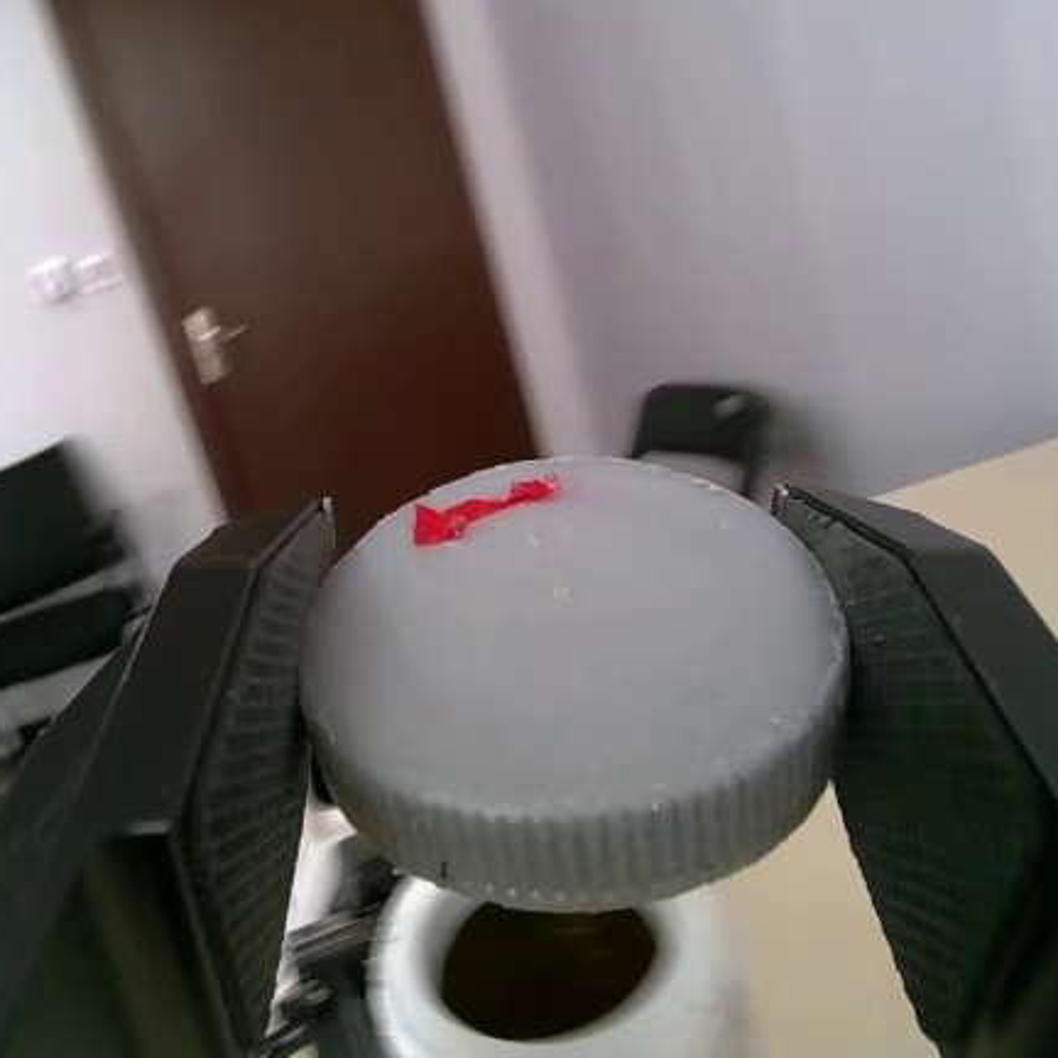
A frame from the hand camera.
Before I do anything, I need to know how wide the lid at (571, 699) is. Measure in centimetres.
4.6 cm.
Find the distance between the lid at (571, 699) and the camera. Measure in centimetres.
7.8 cm.
